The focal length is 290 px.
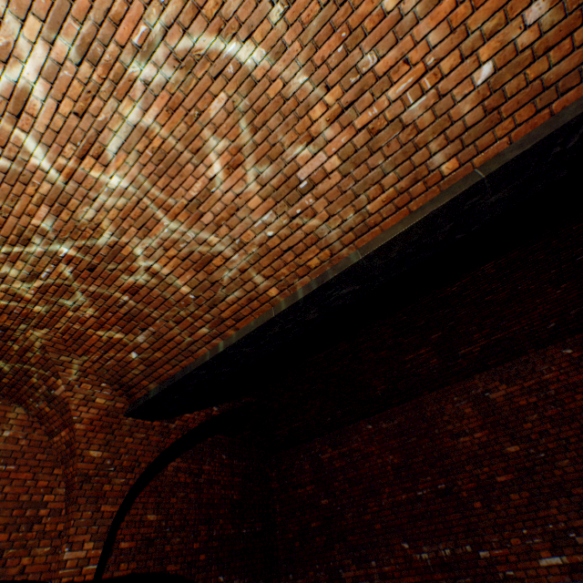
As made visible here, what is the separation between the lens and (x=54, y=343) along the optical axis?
13.2ft

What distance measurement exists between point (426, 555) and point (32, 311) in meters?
7.53

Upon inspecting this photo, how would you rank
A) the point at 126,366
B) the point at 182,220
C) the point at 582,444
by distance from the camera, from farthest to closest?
the point at 582,444 → the point at 126,366 → the point at 182,220

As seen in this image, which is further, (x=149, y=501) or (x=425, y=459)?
(x=425, y=459)

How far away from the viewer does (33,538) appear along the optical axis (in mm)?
4227

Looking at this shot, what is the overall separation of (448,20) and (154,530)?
8019 millimetres

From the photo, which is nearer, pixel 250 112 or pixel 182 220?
pixel 250 112

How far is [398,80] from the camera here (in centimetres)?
224

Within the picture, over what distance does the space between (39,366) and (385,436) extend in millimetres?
6771

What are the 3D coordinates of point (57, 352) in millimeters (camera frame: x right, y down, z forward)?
(-3303, 856, 4121)

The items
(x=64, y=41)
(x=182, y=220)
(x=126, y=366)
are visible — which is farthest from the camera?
(x=126, y=366)

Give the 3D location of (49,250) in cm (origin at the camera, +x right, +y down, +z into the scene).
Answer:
(-252, -43, 304)

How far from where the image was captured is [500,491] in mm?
5105

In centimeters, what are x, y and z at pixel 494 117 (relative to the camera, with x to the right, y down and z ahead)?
(166, -143, 238)

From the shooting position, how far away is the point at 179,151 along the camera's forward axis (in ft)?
8.22

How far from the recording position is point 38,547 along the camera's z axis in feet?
13.9

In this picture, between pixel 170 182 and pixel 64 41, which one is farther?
pixel 170 182

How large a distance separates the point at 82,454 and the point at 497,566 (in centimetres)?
695

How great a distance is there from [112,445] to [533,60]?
7.08 metres

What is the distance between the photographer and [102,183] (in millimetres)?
2619

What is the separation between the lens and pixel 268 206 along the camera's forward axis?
9.41 ft

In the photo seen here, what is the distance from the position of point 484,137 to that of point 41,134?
3.60 m

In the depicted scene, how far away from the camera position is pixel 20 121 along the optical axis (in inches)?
86.6
